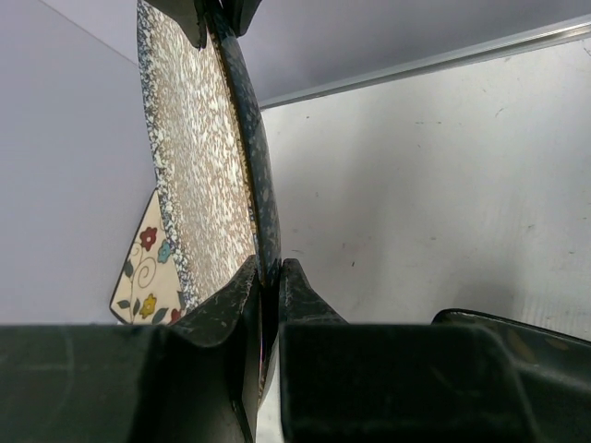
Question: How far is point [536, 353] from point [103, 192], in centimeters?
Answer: 56.5

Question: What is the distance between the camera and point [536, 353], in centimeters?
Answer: 20.7

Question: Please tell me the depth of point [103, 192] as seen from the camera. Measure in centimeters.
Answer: 55.5

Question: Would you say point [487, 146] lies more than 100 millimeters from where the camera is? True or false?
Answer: True.

